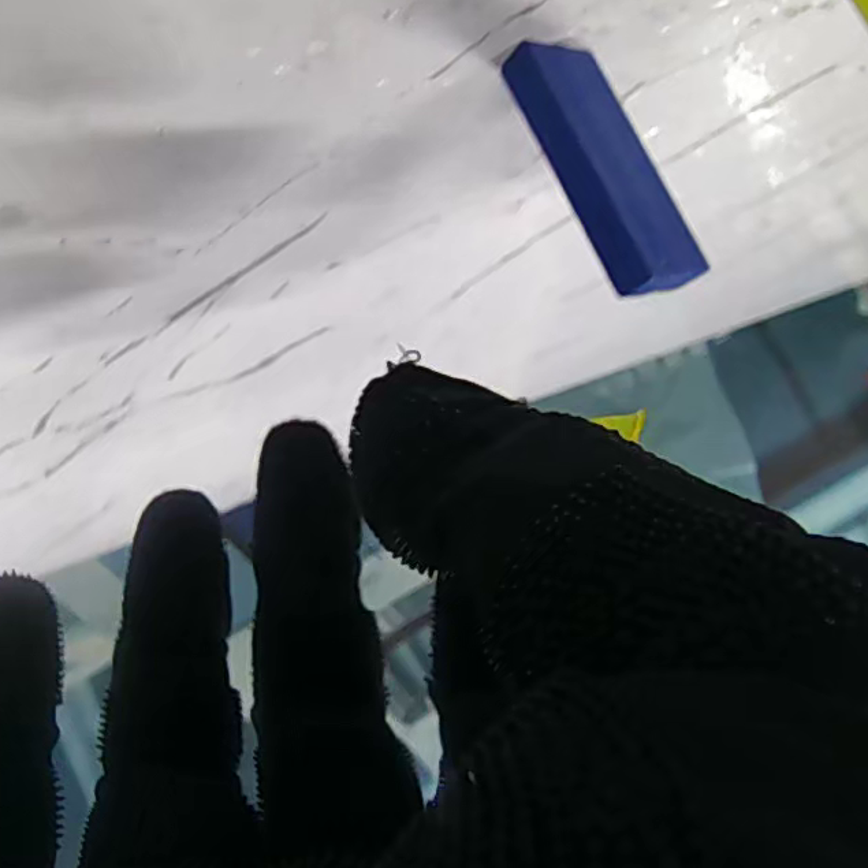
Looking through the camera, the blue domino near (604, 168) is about 4 in away.
